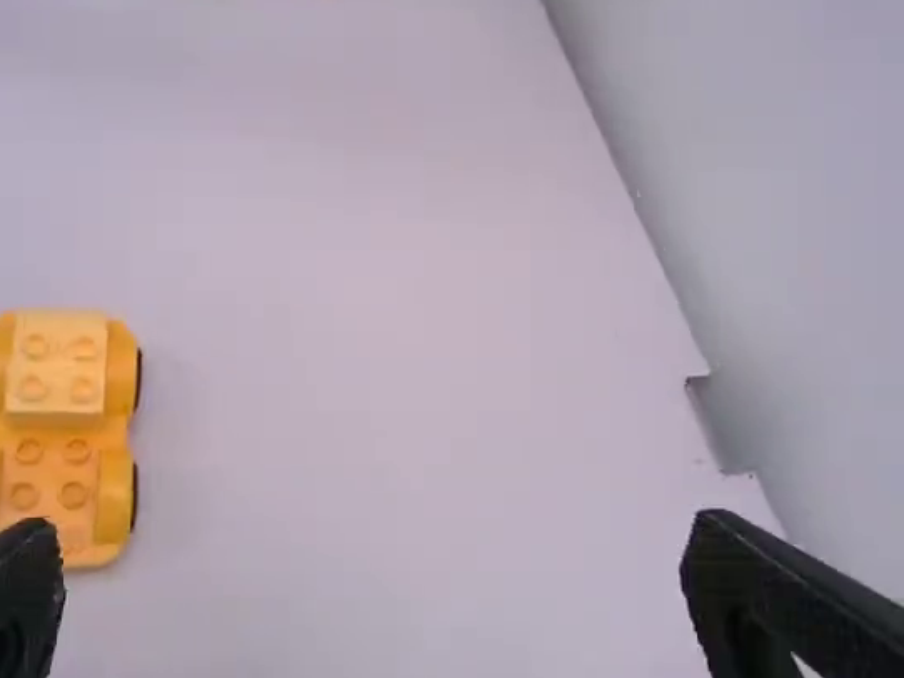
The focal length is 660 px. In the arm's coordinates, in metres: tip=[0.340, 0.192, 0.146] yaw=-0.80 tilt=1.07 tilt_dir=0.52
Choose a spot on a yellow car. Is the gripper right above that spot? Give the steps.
Yellow car: pixel (54, 371)
Spot straight below the gripper: (171, 657)
Gap right in the image ≈ -0.061 m
Gap up in the image ≈ 0.085 m
Image right, in the arm's axes = (cos(yaw), sin(yaw)) = (cos(-0.80), sin(-0.80)) = (0.697, -0.717)
Image up, in the arm's axes = (-sin(yaw), cos(yaw)) = (0.717, 0.697)
Move = gap right * image right + gap up * image up = -0.061 * (0.697, -0.717) + 0.085 * (0.717, 0.697) = (0.018, 0.103) m
Target = tip + move = (0.340, 0.192) + (0.018, 0.103) = (0.358, 0.295) m
Length of the move = sqrt(0.018^2 + 0.103^2) = 0.105 m
Lined up (within 0.02 m)? 0.105 >= 0.02, so no
